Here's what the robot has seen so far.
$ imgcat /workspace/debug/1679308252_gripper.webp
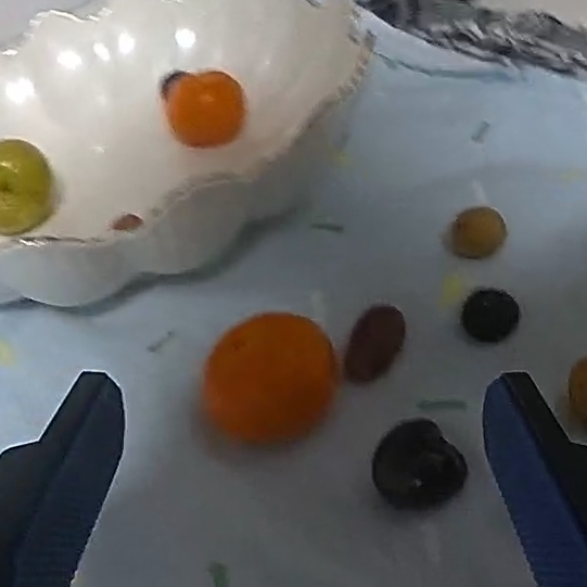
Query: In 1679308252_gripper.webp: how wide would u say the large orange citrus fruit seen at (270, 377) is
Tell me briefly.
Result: 4.5 cm, roughly.
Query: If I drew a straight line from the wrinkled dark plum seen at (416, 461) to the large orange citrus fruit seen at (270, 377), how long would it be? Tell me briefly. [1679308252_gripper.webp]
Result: It's about 5.3 cm.
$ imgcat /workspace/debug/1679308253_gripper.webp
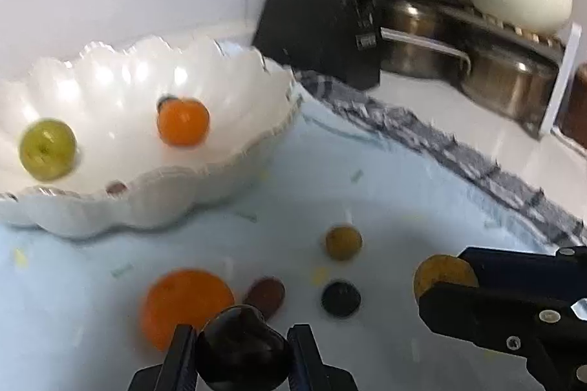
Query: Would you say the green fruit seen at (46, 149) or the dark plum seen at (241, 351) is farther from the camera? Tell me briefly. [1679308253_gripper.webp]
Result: It would be the green fruit.
